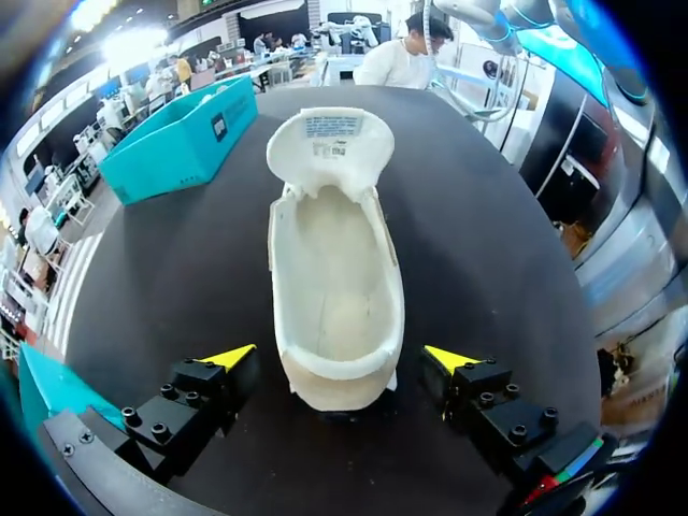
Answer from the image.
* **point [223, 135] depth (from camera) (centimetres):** 37.1
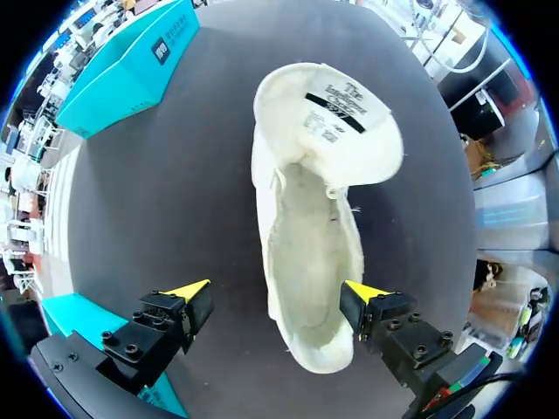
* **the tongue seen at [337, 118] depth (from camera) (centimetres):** 8.6
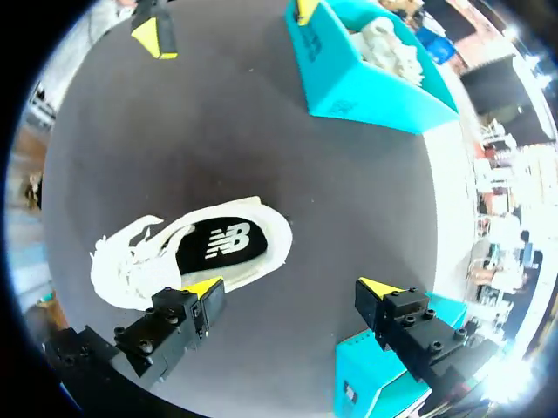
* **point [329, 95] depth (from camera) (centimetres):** 20.7
